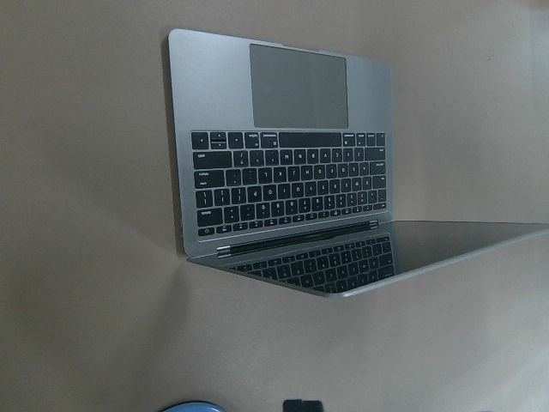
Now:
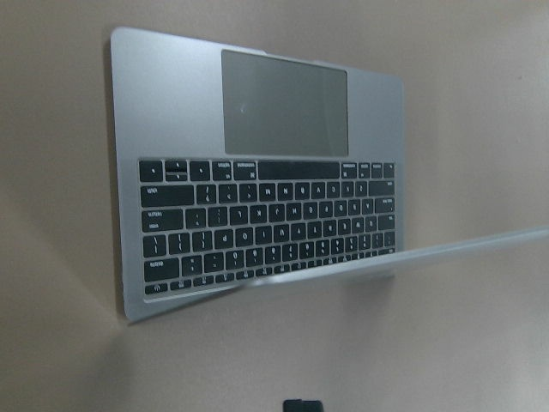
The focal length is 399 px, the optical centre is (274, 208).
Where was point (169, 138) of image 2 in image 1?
[212, 115]
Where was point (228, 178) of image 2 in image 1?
[256, 145]
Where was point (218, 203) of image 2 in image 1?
[249, 166]
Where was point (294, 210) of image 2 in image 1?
[307, 172]
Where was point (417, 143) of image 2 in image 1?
[403, 117]
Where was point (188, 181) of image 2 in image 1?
[227, 148]
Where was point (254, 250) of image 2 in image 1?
[277, 203]
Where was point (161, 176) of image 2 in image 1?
[207, 144]
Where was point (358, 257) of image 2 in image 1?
[358, 210]
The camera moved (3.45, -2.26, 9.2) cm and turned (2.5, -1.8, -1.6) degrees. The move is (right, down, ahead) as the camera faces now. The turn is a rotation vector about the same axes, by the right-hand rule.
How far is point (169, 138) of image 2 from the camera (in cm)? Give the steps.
Same point in image 1: (212, 115)
Lens distortion: small
With the camera's turn undone = (212, 115) rotated by (-2.5, 1.8, 1.6) degrees = (228, 132)
Disparity in x = 228 − 169 = 59 px
Pixels from centre = 228 − 274 = -46 px
Depth = (focal length × move right − pixels from centre × move ahead) ÷ disparity = (399 × 3.45 − (-46) × 9.2) ÷ 59 = (1376.55 − (-423.2)) ÷ 59 = 1799.75 ÷ 59 = 30.5 cm
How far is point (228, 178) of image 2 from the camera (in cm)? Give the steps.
Same point in image 1: (256, 145)
Lens distortion: small
With the camera's turn undone = (256, 145) rotated by (-2.5, 1.8, 1.6) degrees = (270, 162)
Disparity in x = 270 − 228 = 42 px
Pixels from centre = 270 − 274 = -4 px
Depth = (focal length × move right − pixels from centre × move ahead) ÷ disparity = (399 × 3.45 − (-4) × 9.2) ÷ 42 = (1376.55 − (-36.8)) ÷ 42 = 1413.35 ÷ 42 = 33.7 cm
